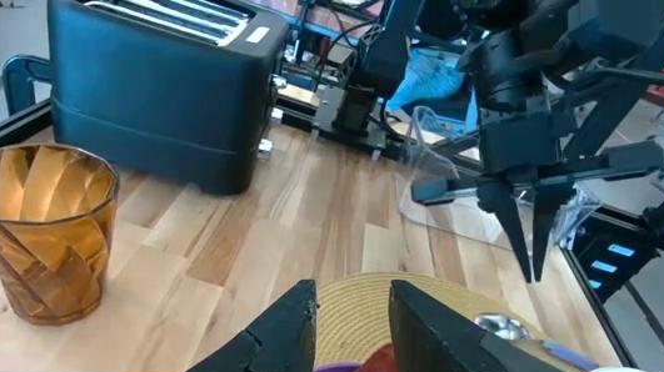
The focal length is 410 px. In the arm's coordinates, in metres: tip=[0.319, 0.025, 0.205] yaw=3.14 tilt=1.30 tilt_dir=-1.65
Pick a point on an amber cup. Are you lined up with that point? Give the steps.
Amber cup: at (34, 189)
Spot straight below the gripper: below the image
Error right in the image ≈ -0.197 m
Error up in the image ≈ 0.183 m
Image right, in the arm's axes = (cos(yaw), sin(yaw)) = (cos(3.14), sin(3.14)) = (-1.000, 0.002)
Image up, in the arm's axes = (-sin(yaw), cos(yaw)) = (-0.002, -1.000)
Move = error right · image right + error up · image up = -0.197 · (-1.000, 0.002) + 0.183 · (-0.002, -1.000) = (0.197, -0.183) m
Goal = tip + move = (0.319, 0.025) + (0.197, -0.183) = (0.516, -0.158) m
Distance to move = √(0.197² + (-0.183)²) = 0.269 m
Lined up (within 0.02 m)? 0.269 ≥ 0.02, so no
